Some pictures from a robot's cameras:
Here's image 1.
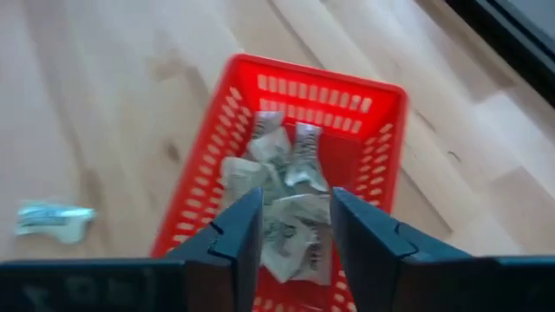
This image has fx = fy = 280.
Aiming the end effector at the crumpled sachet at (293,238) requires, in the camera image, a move down.
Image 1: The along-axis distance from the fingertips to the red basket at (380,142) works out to 0.08 metres.
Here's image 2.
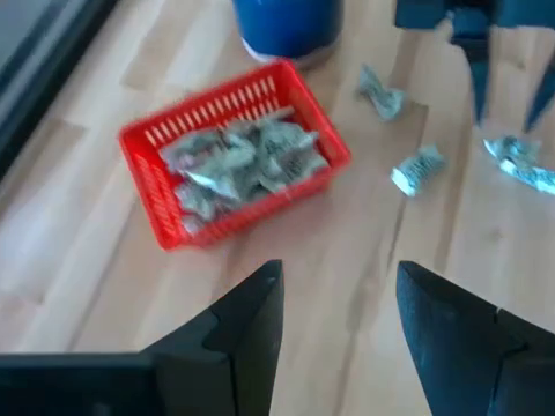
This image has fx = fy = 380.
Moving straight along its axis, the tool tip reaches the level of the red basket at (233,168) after 0.19 metres.
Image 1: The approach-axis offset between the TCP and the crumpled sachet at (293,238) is 0.05 metres.
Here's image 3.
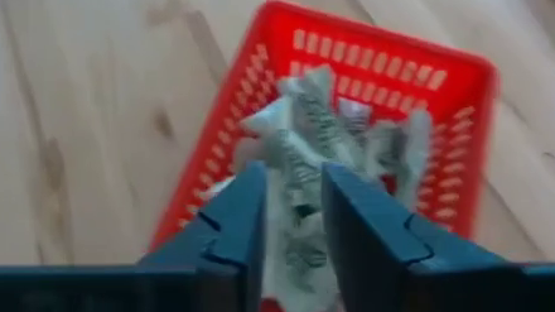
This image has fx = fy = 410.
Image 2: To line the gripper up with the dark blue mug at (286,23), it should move 0.03 metres to the left and 0.10 metres up.
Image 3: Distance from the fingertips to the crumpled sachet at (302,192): 0.07 metres.
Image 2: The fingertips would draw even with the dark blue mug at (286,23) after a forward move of 0.26 metres.
